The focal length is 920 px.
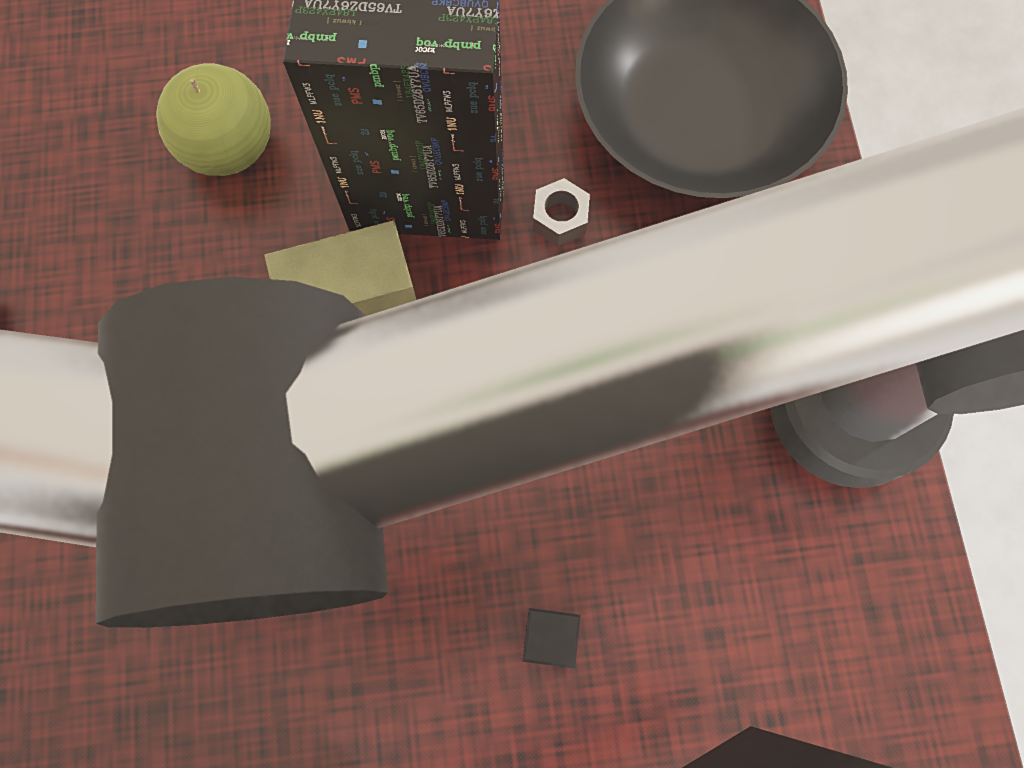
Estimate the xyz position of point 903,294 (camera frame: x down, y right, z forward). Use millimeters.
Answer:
(-21, 90, 211)

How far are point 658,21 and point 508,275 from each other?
41.9cm

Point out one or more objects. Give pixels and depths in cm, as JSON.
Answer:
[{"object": "block", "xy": [551, 638], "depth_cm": 46.5}, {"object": "nut", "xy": [565, 197], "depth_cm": 55.6}]

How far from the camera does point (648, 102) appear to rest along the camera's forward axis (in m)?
0.580

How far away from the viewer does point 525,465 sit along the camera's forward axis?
223 millimetres

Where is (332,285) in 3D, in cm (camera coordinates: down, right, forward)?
(-5.3, -9.7, 49.6)

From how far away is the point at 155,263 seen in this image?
555 mm

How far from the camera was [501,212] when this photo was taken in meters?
0.556

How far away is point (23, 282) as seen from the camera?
0.552 m

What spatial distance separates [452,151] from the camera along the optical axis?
463mm

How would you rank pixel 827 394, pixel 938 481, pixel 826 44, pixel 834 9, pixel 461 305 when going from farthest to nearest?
pixel 834 9
pixel 826 44
pixel 938 481
pixel 827 394
pixel 461 305

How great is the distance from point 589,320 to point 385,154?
0.289 m

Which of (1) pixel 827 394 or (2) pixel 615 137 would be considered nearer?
(1) pixel 827 394

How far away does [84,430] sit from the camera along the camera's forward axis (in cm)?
21.9

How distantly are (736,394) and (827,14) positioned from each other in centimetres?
160.7

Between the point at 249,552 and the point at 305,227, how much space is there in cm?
38.9

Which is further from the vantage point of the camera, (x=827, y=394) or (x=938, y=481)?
(x=938, y=481)

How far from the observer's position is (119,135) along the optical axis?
58.0cm
